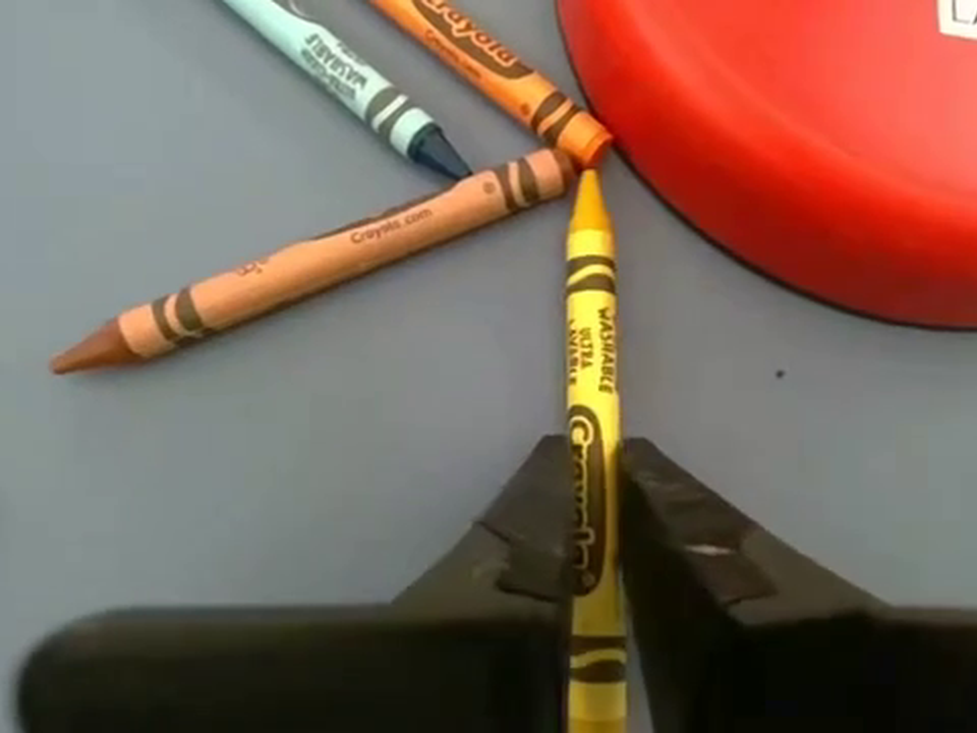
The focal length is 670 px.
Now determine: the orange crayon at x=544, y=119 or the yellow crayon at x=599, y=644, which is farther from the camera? The orange crayon
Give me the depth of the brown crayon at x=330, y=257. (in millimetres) Roughly 106 mm
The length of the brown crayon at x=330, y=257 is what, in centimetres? Roughly 8.8 cm
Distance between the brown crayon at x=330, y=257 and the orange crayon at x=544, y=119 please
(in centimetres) Roughly 4.3 cm
